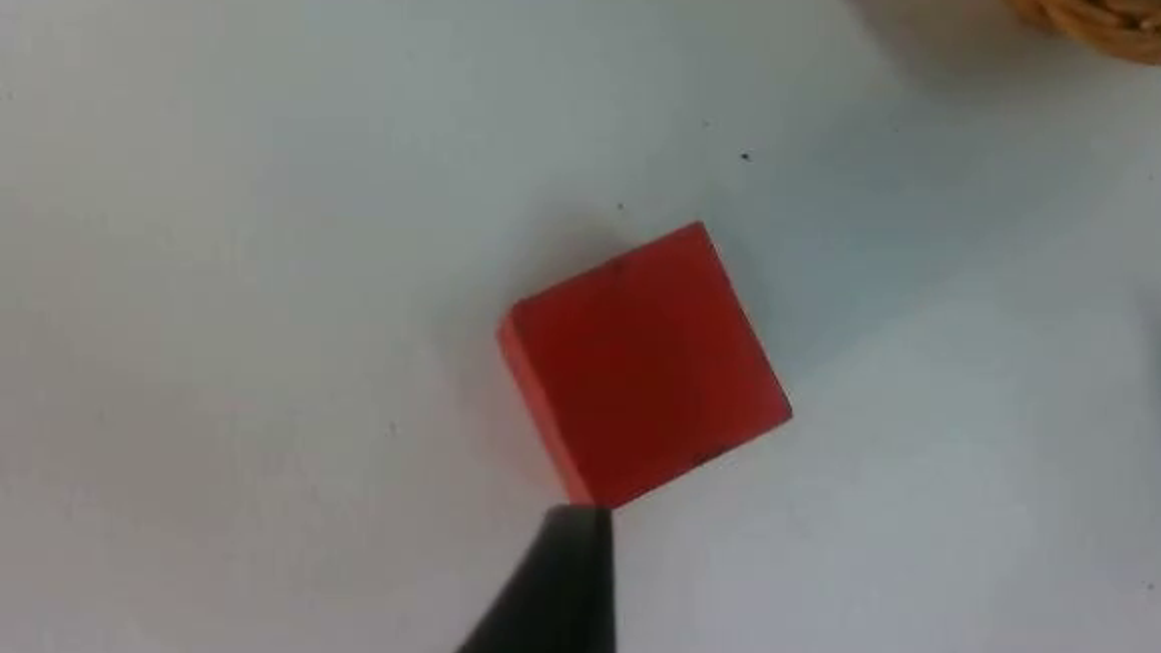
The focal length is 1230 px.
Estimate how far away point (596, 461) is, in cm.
26.4
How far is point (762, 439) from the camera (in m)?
0.322
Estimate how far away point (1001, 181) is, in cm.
34.6
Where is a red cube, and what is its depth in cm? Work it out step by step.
Pixel: (638, 363)
Endpoints: (593, 269), (688, 468)
Size in pixels = sqrt((688 - 593)**2 + (468 - 269)**2) = 221 px
Physical size ~ 4.8 cm
Depth = focal length * physical size / size in pixels = 1230 * 4.8 / 221 = 26.7 cm
